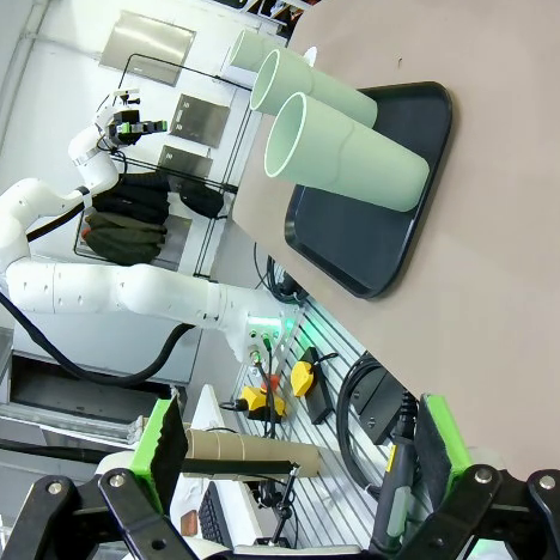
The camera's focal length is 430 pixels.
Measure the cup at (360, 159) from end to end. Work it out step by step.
Actual size ≈ 16.8 cm
Edges: (272, 130), (425, 181)
Size in the image = √((425 - 272)² + (181 - 130)²) = 161 px
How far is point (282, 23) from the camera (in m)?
3.399
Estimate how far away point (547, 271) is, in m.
0.290
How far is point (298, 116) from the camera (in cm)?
41.6
